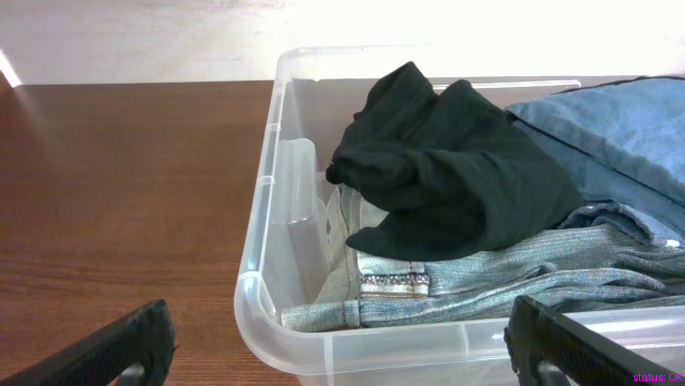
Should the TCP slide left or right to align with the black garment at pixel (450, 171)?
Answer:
right
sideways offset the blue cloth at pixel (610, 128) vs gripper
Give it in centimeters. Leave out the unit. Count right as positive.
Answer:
+15.8
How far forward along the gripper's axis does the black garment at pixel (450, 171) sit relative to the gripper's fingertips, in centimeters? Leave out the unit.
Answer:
8.7
